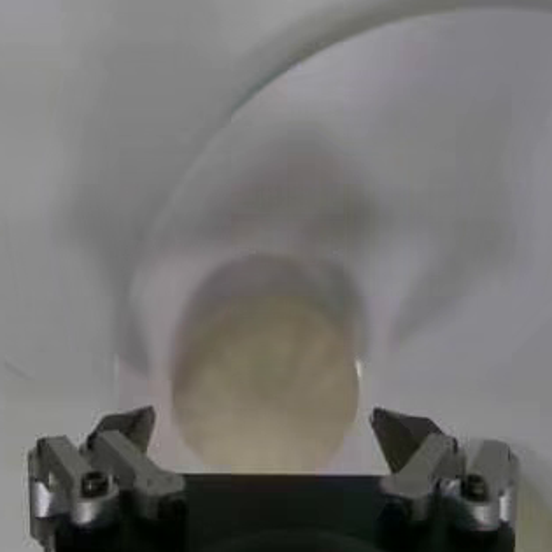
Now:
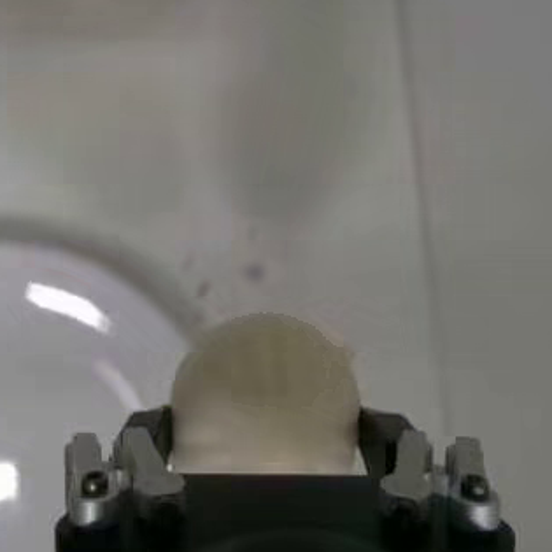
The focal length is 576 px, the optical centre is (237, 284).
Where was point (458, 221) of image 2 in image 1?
out of view
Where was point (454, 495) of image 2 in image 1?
on the gripper
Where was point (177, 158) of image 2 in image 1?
out of view
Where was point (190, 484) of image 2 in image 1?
on the gripper
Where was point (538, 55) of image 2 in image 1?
out of view
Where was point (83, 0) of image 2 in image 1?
out of view
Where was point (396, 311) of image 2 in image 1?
out of view
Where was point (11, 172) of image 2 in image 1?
out of view
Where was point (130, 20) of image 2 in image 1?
out of view
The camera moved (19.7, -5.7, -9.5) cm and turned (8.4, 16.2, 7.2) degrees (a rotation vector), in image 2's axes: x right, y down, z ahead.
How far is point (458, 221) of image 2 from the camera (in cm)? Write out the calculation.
Same point in image 1: out of view, so can't triangulate
Depth by eye ≈ 48.7 cm
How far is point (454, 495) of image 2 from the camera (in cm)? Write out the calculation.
Same point in image 1: it moves with the camera, so can't triangulate
Depth by eye ≈ 15.3 cm
